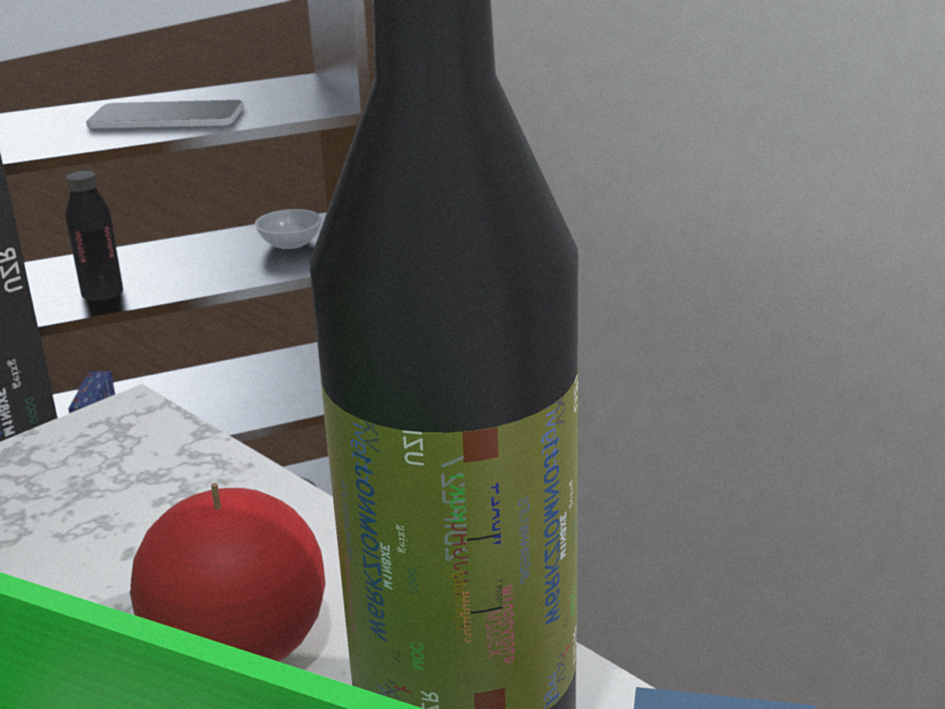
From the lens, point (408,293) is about 0.318 m away.
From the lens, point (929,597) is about 0.644 m away.
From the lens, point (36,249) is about 3.035 m away.
